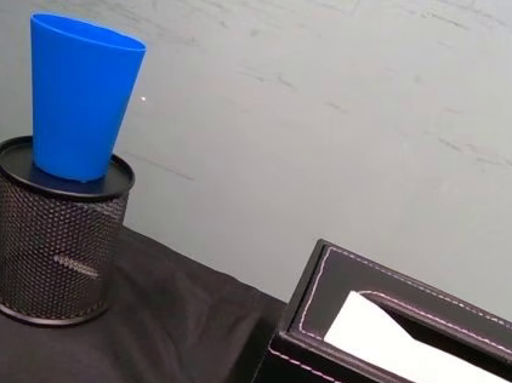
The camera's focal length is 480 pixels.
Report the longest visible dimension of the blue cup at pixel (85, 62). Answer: 0.095 meters.
